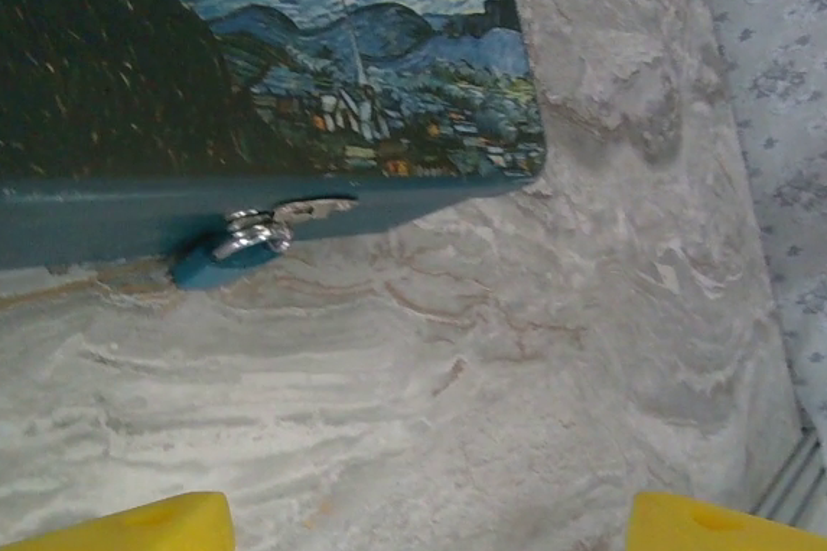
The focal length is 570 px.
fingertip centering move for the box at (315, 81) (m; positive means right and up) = (-0.025, +0.064)
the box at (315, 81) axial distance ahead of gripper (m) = 0.063
